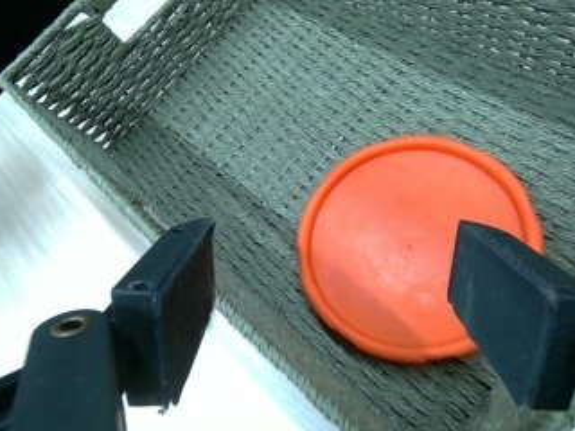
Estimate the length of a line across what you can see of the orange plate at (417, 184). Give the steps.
Actual span ≈ 14.6 cm
Edge pixels: (348, 338), (477, 150)
Span in pixels = √((477 - 348)² + (338 - 150)²) = 228 px
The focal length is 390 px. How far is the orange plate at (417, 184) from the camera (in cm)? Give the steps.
Distance = focal length · actual span / span in pixels = 390 · 14.6 / 228 = 25.0 cm
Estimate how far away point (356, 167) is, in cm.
28.3
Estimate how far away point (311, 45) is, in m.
0.359
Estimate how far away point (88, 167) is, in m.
0.223
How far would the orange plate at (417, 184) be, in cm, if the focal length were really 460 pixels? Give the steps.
Distance = focal length · actual span / span in pixels = 460 · 14.6 / 228 = 29.5 cm
